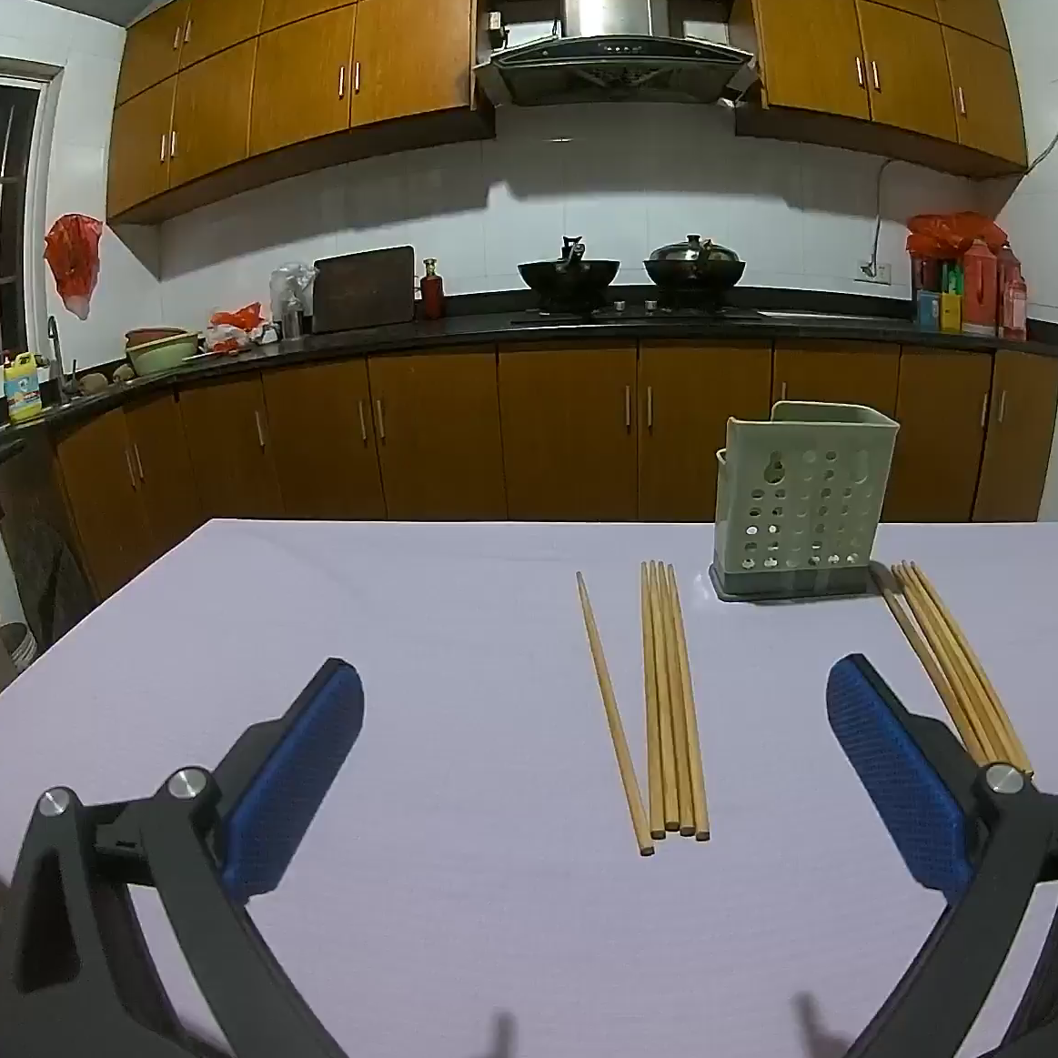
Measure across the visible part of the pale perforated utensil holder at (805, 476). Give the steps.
Actual size ≈ 15.9 cm
Edge pixels: (798, 597), (810, 402)
Size in pixels = sqrt((810 - 798)^2 + (597 - 402)^2) = 195 px
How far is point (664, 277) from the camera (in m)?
1.645
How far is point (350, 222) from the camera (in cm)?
182.7
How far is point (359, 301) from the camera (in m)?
1.882
